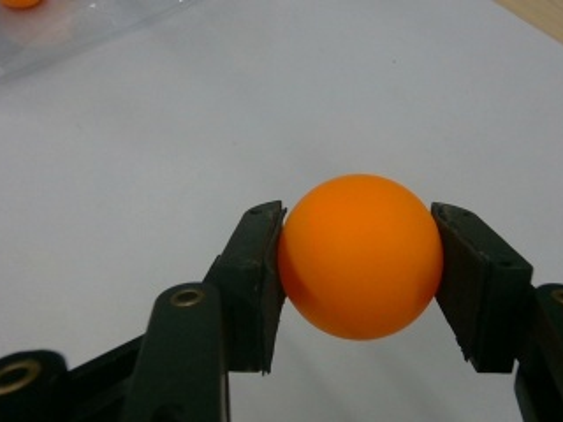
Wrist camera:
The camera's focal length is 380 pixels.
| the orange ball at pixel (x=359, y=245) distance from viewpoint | 2.8 in |
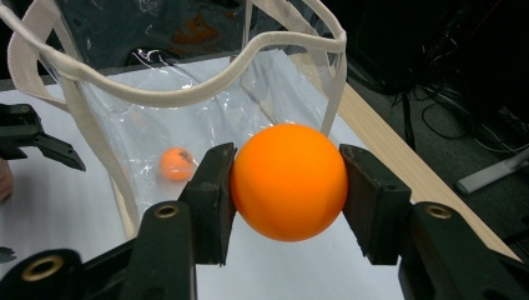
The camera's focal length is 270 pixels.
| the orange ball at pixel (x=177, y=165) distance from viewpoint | 12.5 in |
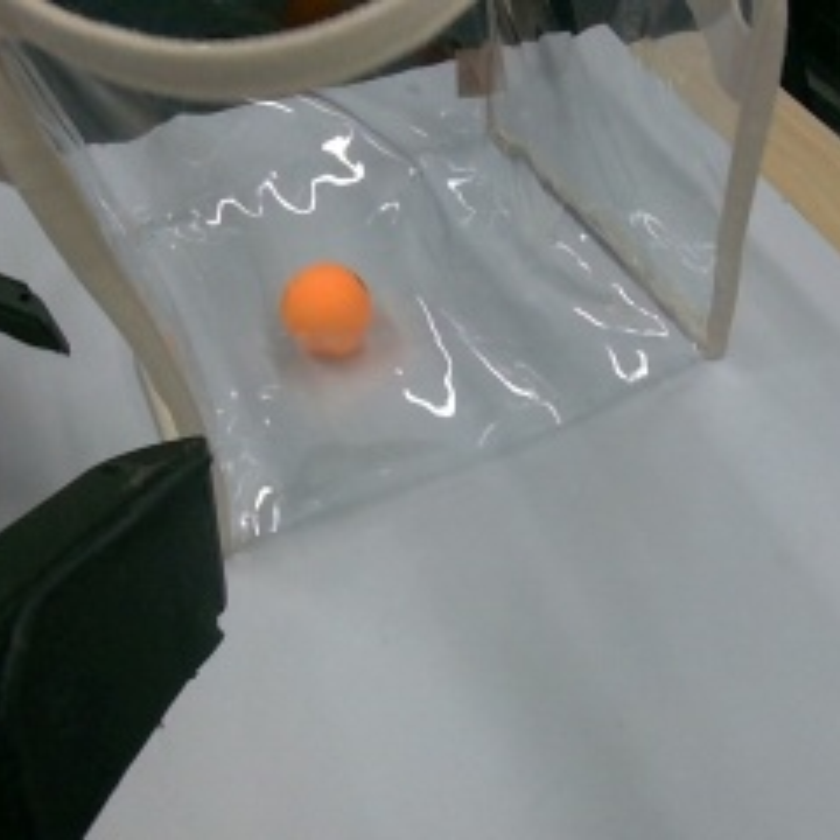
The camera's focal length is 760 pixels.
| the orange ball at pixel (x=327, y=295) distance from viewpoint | 13.3 in |
